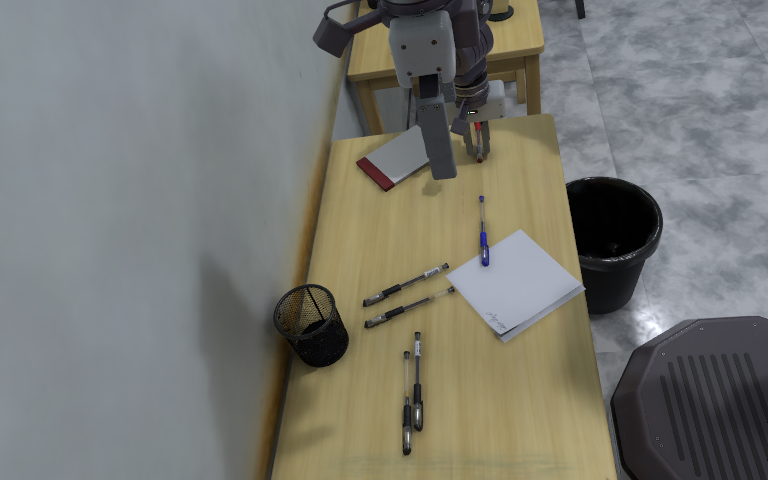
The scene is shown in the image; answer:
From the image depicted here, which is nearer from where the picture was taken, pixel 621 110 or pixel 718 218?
pixel 718 218

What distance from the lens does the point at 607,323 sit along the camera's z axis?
5.488 ft

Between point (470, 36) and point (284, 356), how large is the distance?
0.59m

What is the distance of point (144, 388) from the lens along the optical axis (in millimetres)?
578

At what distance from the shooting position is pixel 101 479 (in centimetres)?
51.1

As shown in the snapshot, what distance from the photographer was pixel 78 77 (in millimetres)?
526

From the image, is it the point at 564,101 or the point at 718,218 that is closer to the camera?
the point at 718,218

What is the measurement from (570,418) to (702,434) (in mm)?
596

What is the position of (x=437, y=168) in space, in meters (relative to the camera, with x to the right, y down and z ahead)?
(0.049, -0.066, 0.555)

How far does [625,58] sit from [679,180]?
0.69 m

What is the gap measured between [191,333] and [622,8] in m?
2.54

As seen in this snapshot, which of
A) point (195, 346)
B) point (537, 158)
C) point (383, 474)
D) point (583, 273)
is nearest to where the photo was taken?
point (195, 346)

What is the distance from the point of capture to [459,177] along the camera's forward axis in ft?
3.61

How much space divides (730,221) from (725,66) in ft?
2.50

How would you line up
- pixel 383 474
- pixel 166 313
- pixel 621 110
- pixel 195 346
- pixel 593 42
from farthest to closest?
pixel 593 42
pixel 621 110
pixel 383 474
pixel 195 346
pixel 166 313

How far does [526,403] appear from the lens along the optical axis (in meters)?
0.80

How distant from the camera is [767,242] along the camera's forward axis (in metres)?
1.72

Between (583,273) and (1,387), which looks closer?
(1,387)

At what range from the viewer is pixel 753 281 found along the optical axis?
1657 mm

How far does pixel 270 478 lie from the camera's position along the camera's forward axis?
835 millimetres

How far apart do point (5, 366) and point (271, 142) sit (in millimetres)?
579

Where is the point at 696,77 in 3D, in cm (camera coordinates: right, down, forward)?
(115.3, -59.9, 222.2)

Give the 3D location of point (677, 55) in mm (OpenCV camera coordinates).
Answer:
(1132, -712, 2323)
